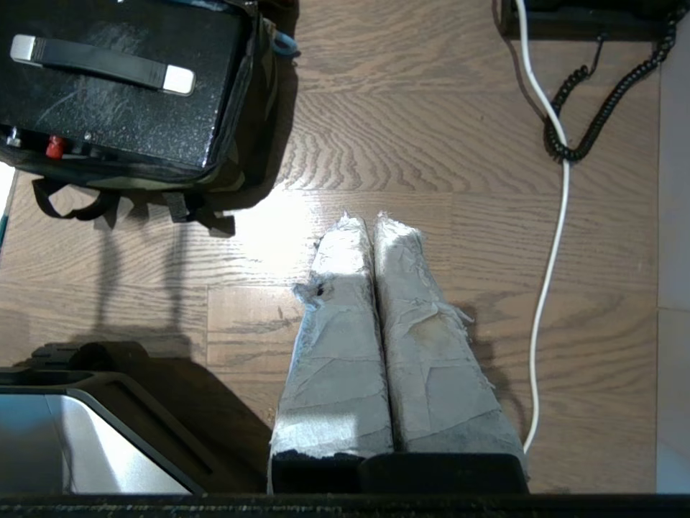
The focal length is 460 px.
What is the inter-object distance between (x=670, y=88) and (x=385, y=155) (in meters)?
0.380

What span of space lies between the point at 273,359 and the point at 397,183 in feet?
0.965

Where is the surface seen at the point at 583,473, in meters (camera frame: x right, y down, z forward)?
(0.325, 0.292, 0.636)

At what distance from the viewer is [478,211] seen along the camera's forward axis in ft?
2.087

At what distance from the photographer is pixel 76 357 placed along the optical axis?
0.538 m

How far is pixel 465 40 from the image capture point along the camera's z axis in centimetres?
64.6

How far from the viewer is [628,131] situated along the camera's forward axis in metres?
0.635

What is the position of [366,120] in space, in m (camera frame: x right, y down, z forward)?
(0.030, -0.191, 0.643)

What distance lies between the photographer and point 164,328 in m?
0.629

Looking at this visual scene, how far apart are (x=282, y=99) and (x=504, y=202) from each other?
337 millimetres

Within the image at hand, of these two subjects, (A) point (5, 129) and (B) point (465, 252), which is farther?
(B) point (465, 252)

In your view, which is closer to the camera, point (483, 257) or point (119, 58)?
point (119, 58)

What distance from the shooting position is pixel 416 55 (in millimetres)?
646

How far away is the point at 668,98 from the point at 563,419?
448mm

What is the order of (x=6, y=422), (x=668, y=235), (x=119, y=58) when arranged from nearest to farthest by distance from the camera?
1. (x=6, y=422)
2. (x=119, y=58)
3. (x=668, y=235)

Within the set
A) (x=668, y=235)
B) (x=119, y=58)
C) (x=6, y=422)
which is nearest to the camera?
(x=6, y=422)

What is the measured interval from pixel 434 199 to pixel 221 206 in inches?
11.51

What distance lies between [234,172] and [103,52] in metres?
0.177

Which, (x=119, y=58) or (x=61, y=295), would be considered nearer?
(x=119, y=58)

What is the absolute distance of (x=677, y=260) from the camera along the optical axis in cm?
60.0

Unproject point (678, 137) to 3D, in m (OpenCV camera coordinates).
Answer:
(0.425, -0.155, 0.600)

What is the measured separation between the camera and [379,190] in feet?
2.095

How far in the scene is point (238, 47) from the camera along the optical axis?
49.2 centimetres
